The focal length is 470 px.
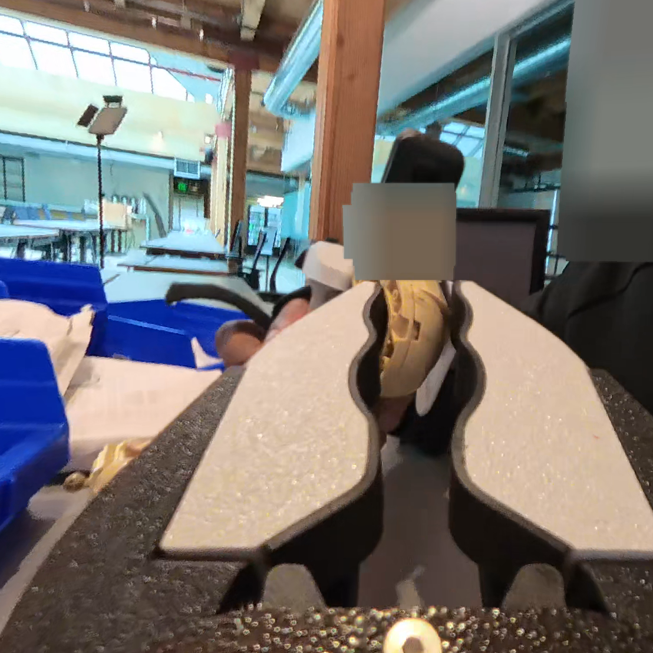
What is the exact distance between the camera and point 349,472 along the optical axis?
2.87 inches

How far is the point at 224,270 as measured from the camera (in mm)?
3990

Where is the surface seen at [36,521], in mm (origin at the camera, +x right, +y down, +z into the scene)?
(-163, 115, 320)

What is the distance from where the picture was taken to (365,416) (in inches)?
3.25

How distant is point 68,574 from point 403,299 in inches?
3.17

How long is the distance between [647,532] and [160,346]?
2.422 ft

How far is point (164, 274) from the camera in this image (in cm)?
282.5

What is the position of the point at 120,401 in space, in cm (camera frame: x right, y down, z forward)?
(-15.2, 5.9, 41.1)

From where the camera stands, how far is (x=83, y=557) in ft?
0.226

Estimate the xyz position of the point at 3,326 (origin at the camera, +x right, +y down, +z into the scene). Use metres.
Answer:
(-0.248, 0.001, 0.442)

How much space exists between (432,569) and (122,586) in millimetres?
247

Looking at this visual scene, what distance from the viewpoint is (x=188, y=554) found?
0.218 feet

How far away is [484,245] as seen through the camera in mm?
857

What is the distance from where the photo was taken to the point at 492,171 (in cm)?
309.5

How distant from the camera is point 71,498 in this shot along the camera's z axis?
347mm
